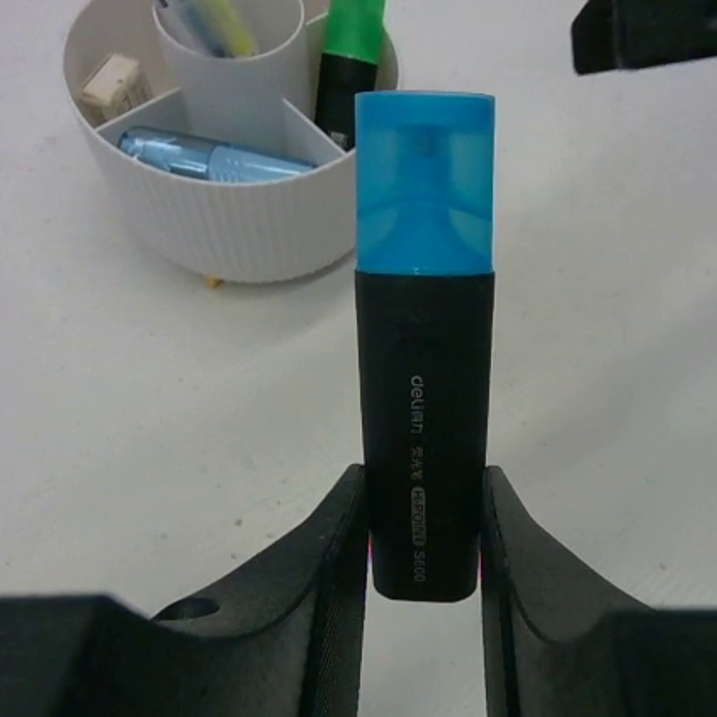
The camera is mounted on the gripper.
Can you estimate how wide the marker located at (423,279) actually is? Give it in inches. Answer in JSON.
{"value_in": 1.0}
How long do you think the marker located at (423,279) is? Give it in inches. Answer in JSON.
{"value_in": 4.0}
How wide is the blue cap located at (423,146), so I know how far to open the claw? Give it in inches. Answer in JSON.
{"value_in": 1.0}
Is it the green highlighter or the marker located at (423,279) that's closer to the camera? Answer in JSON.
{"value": "marker"}
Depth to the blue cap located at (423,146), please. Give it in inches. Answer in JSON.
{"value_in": 4.6}
